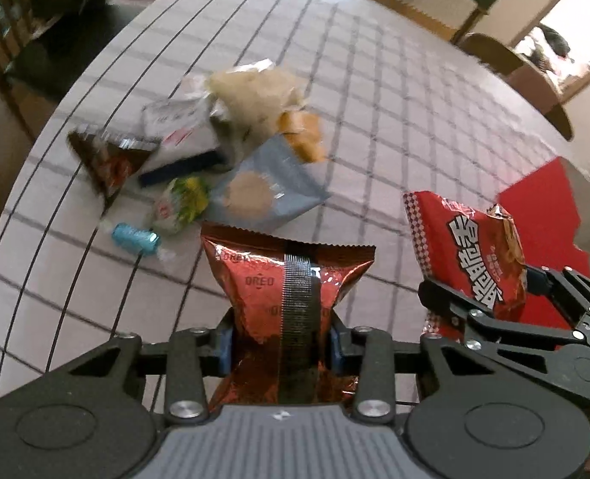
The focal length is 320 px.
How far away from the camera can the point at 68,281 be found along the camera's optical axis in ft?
0.588

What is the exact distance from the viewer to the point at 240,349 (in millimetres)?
116

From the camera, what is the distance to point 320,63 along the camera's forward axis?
327 mm

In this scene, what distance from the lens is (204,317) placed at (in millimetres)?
204

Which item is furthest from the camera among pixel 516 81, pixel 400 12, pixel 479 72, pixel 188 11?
pixel 400 12

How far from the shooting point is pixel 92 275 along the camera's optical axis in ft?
0.614

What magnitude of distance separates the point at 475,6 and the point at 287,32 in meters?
1.863

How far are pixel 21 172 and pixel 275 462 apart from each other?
0.908 feet

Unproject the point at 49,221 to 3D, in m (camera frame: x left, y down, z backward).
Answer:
(0.180, -0.013, -0.186)

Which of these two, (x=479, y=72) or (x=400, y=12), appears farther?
(x=400, y=12)

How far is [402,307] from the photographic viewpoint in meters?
0.256

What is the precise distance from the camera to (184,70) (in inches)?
10.50

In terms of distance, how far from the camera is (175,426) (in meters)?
0.053

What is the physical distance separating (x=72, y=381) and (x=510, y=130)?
61.6 centimetres

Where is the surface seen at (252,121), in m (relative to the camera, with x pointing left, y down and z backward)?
(0.032, -0.091, -0.233)

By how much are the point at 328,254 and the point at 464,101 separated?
425mm

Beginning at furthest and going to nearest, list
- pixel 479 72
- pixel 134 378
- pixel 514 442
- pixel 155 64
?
pixel 479 72 > pixel 155 64 > pixel 134 378 > pixel 514 442

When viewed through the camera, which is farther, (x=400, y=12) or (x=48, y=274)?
(x=400, y=12)

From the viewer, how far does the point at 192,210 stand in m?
0.204

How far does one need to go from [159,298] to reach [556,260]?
0.366 meters

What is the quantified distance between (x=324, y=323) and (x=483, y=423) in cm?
7.8

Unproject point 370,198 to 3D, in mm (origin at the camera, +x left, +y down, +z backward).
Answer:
(-68, -37, -281)

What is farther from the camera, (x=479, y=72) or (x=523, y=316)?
(x=479, y=72)
